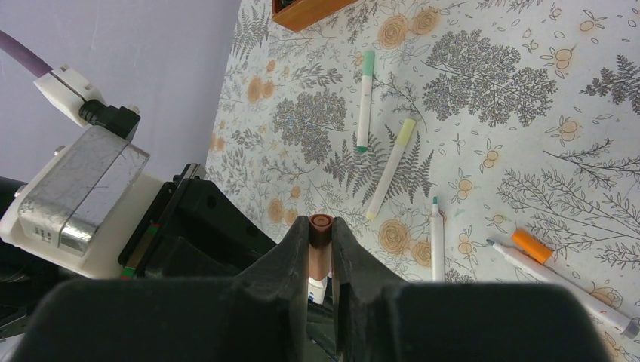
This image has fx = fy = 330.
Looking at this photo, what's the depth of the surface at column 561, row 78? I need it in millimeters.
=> Roughly 266 millimeters.
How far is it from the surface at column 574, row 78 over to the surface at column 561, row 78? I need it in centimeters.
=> The distance is about 0.9 centimeters.
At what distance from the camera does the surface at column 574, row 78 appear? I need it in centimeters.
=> Somewhere near 26.0 centimeters.
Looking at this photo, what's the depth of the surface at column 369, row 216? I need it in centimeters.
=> It's roughly 38.5 centimeters from the lens.
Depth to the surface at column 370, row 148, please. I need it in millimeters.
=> Around 397 millimeters.
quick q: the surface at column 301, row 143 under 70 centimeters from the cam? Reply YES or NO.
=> YES
